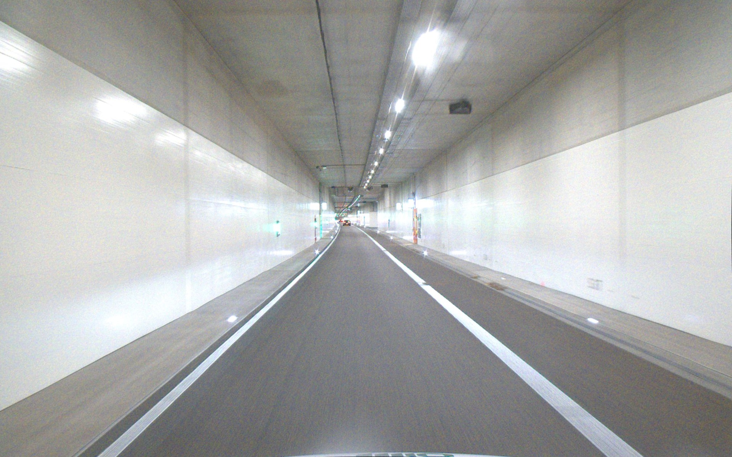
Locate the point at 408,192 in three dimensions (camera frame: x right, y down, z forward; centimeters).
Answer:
(299, -253, 5078)

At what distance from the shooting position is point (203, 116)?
11.5 metres

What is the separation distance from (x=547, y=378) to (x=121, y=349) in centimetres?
484

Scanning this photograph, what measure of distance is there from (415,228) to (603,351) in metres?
37.1

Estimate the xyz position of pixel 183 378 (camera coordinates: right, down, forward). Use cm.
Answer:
(-186, 144, 607)

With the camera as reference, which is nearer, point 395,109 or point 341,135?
point 395,109

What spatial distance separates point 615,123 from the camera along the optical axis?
432 inches

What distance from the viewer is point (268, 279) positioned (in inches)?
638

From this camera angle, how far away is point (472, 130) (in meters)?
24.1

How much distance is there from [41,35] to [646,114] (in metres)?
8.53

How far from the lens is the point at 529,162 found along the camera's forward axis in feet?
53.9

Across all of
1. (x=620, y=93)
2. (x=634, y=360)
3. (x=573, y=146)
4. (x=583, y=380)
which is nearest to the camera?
(x=583, y=380)

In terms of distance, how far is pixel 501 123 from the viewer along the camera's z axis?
19411mm

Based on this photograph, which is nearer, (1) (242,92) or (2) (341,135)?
(1) (242,92)

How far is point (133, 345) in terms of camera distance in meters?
7.52

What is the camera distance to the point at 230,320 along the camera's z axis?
955cm

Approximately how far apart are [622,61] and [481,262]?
12.8 m

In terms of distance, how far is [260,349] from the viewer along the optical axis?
7457 mm

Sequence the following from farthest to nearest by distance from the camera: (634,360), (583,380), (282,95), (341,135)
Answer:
(341,135) → (282,95) → (634,360) → (583,380)

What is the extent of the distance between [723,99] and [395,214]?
57.6 metres

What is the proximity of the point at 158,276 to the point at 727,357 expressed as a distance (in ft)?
23.8

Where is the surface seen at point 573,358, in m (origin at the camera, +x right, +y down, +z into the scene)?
(2.30, 1.45, 7.02)

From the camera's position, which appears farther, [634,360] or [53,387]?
[634,360]
